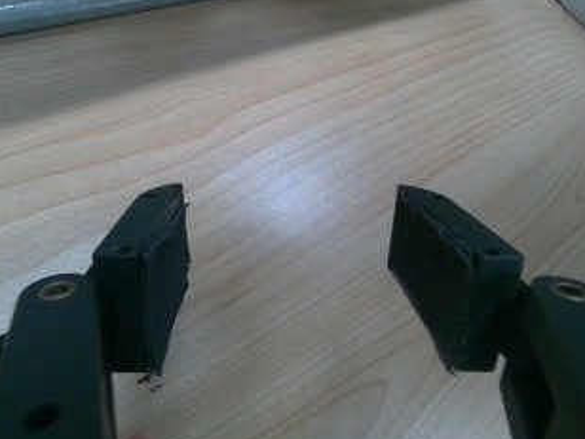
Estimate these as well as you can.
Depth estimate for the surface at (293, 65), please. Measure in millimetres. 218 millimetres
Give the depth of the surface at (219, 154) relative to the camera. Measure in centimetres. 17.5 centimetres
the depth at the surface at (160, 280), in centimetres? 8.4 centimetres
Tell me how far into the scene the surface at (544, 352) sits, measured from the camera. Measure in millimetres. 67 millimetres
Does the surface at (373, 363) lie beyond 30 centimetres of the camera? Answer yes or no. No
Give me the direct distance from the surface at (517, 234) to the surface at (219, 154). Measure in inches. 6.2 inches
